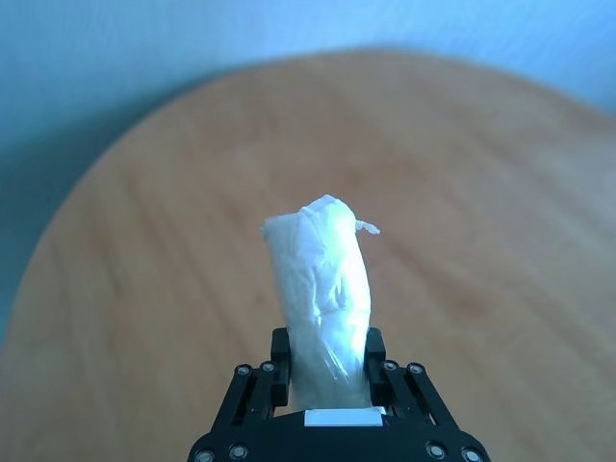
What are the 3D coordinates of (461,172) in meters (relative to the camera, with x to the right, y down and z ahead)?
(0.147, -0.058, 0.350)

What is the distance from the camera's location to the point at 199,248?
0.296 metres

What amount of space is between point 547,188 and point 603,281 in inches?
3.73

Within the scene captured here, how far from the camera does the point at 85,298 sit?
10.58 inches

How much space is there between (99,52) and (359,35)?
11.40 inches

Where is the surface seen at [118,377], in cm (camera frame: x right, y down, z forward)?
(-11.8, 9.1, 23.9)

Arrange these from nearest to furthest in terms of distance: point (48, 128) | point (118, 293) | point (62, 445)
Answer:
point (62, 445) → point (118, 293) → point (48, 128)

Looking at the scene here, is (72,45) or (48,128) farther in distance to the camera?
(48,128)

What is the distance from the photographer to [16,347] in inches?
9.76

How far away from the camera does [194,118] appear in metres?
0.382

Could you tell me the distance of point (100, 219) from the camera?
12.14 inches

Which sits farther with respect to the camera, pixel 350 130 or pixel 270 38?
pixel 270 38

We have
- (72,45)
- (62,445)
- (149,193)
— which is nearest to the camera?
(62,445)

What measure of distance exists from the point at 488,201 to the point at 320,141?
16.4 cm

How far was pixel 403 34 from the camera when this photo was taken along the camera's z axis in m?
0.470

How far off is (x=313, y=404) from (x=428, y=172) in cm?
25.6

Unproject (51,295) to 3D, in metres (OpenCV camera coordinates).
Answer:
(-0.182, 0.043, 0.270)

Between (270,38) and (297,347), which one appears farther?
(270,38)

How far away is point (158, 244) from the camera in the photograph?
297mm

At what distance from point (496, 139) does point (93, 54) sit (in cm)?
41.5

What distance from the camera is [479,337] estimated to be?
26.2 centimetres

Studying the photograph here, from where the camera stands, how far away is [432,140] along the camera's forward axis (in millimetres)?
373
